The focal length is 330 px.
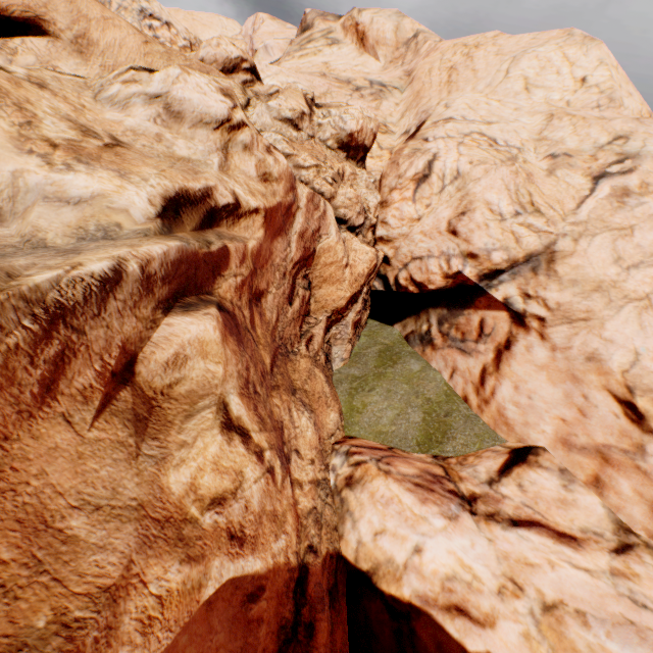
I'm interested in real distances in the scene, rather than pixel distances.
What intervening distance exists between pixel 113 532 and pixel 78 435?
95 centimetres

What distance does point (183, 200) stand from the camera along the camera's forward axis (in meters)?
5.53

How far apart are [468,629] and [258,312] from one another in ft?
26.5

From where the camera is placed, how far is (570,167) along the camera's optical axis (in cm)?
1190

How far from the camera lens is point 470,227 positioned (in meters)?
11.9

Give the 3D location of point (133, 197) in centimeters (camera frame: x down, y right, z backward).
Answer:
(-191, -285, -482)

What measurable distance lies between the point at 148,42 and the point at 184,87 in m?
11.7

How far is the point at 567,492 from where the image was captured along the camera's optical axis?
941 centimetres

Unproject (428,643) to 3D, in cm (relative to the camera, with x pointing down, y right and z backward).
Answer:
(629, 202, -648)

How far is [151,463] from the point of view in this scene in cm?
369

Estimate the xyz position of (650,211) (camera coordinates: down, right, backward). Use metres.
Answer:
(-3.60, 10.16, -10.24)

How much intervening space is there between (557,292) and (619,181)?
14.9ft

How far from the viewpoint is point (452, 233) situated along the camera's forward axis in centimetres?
1253

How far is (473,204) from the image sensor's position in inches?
483

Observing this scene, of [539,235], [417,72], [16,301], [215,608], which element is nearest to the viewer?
[16,301]

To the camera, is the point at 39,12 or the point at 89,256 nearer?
the point at 89,256

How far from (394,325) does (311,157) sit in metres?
9.70

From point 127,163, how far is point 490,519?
11496 millimetres

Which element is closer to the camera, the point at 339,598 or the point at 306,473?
the point at 339,598

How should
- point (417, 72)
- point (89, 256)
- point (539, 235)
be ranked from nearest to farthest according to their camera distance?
1. point (89, 256)
2. point (539, 235)
3. point (417, 72)

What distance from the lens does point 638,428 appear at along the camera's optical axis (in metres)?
8.66

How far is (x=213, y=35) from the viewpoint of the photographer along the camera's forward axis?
164 ft

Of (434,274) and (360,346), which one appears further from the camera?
(360,346)
